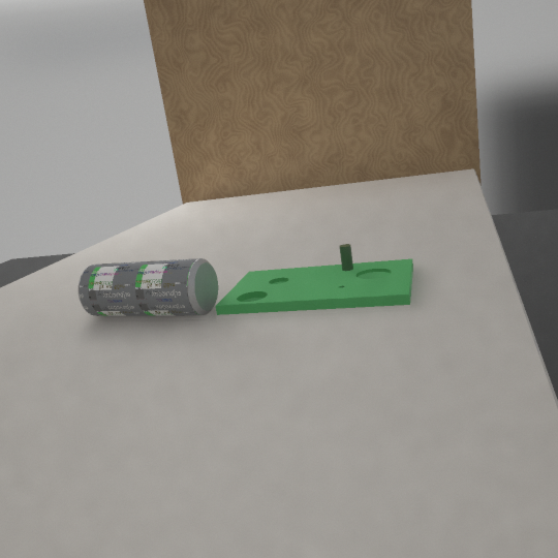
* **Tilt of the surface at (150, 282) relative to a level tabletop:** 60°
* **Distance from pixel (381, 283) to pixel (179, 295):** 18.2 centimeters
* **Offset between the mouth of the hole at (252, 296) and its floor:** 0.6 centimeters
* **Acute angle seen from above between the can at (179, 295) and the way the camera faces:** 67°
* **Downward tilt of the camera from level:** 16°
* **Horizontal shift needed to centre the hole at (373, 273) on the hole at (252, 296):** 11.9 centimeters
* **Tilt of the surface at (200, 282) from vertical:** 0°
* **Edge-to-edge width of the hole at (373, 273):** 3.4 centimeters
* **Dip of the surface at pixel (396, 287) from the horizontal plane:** 0°
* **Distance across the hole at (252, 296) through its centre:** 2.9 centimeters
